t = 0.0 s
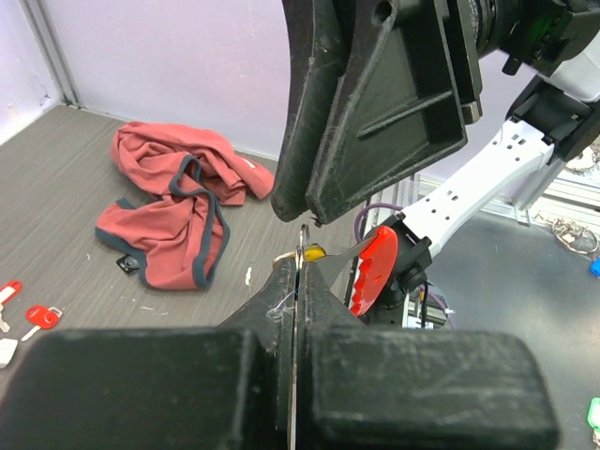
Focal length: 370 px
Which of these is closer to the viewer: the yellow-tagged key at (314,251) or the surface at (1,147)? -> The yellow-tagged key at (314,251).
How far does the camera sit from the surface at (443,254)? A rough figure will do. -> Approx. 64 cm.
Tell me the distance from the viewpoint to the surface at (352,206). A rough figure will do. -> Approx. 14 cm.
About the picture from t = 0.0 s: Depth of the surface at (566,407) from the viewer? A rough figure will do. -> Approx. 48 cm.
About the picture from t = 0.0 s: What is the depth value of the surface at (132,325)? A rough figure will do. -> Approx. 50 cm.
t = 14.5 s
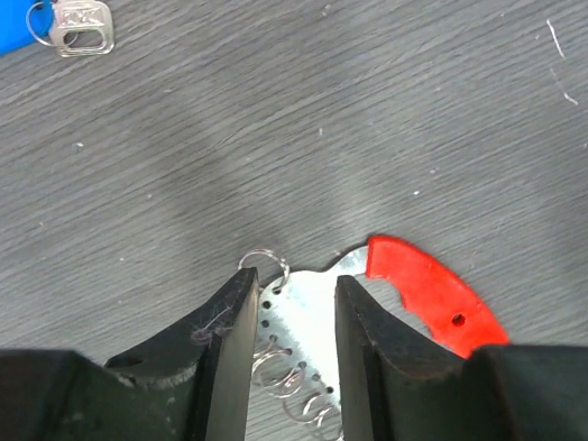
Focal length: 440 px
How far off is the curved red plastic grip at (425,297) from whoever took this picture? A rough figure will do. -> Approx. 21 cm.
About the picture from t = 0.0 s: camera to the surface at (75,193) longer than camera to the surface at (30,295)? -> Yes.
